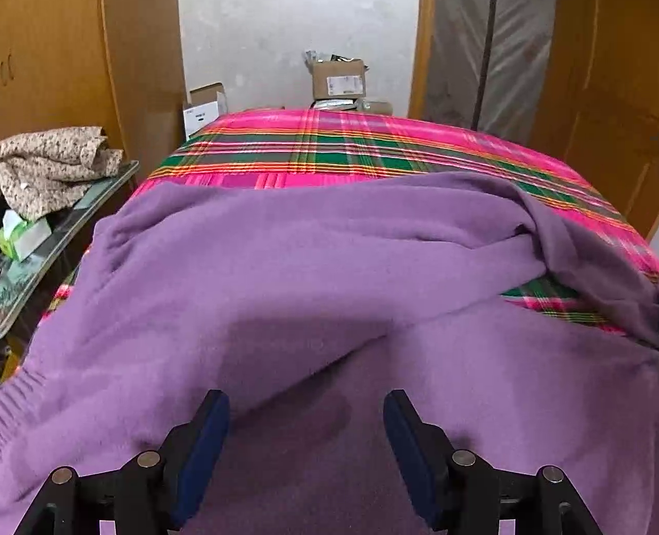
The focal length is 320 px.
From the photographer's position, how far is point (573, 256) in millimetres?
226

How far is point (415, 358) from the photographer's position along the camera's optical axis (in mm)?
151

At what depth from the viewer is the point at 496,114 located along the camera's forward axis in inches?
57.42

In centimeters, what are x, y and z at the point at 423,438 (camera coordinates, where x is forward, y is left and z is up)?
(8.0, -2.8, -4.9)

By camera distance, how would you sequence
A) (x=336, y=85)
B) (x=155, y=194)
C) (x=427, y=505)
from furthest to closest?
(x=336, y=85) → (x=155, y=194) → (x=427, y=505)

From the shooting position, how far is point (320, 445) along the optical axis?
0.382 ft

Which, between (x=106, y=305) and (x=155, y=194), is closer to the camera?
(x=106, y=305)

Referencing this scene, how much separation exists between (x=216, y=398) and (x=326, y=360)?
0.058m

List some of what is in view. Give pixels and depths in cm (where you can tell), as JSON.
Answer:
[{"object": "pink-and-green plaid bedcover", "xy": [363, 149], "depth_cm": 39.5}, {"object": "door", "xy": [621, 88]}, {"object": "wooden wardrobe", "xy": [53, 63]}, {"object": "sleeve", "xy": [585, 263]}, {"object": "purple sweater", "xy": [311, 279], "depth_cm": 18.5}]

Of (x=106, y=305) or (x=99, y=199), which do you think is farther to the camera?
(x=99, y=199)

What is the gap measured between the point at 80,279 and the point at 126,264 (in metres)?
0.042

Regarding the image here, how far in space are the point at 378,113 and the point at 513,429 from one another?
3.700ft

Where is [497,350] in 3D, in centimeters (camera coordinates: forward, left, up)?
(15.9, -9.7, -4.4)

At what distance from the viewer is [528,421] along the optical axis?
127 mm

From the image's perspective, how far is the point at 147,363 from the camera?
129 mm

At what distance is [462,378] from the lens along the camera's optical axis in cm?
14.5

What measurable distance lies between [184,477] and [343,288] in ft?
0.435

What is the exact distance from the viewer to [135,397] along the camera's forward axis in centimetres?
11.3
